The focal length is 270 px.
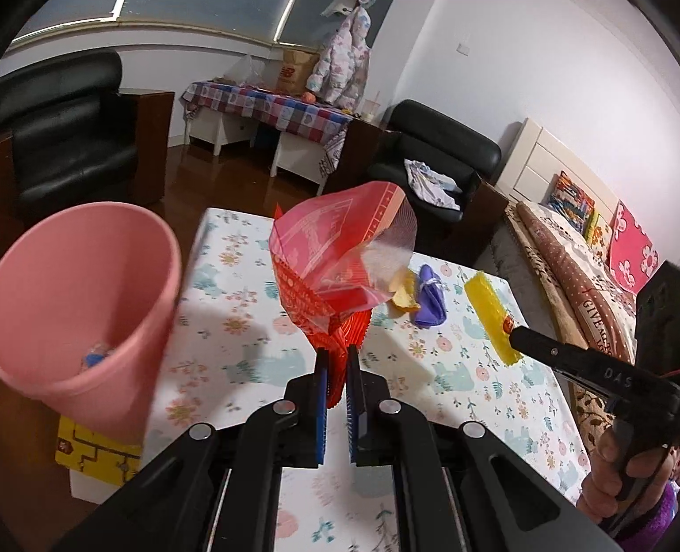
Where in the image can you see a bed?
(578, 267)

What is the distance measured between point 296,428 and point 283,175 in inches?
71.48

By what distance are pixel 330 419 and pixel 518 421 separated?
22.5 cm

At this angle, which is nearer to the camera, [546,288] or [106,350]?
[106,350]

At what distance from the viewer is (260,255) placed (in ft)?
0.943

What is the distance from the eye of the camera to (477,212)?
1187 mm

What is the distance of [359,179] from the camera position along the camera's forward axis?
135.2 cm

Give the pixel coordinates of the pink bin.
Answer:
[79,303]

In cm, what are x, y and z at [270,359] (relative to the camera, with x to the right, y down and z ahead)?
(-5.5, 6.6, 20.5)

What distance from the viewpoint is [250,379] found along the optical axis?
0.185 m

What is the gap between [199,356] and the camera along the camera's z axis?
0.586ft

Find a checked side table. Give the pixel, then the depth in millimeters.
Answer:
[269,104], 1331 millimeters

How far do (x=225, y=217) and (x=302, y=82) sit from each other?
166.8 centimetres

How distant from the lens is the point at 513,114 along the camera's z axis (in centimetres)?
137.4

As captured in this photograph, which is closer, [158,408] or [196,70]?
[158,408]

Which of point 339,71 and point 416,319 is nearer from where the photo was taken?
point 416,319

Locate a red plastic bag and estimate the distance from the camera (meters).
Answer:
(335, 267), 0.095 meters

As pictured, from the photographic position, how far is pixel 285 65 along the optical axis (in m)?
1.410

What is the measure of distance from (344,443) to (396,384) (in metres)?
0.077

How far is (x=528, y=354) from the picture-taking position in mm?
154

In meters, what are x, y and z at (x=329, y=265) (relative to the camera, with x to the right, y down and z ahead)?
(-0.004, -0.004, 0.095)

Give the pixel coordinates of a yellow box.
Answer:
[97,448]
